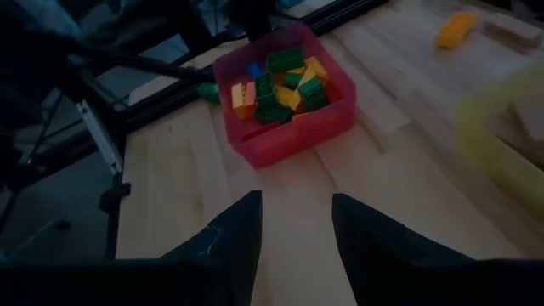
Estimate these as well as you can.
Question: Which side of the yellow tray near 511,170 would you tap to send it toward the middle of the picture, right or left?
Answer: right

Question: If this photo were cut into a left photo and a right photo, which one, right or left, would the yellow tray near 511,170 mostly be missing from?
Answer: left

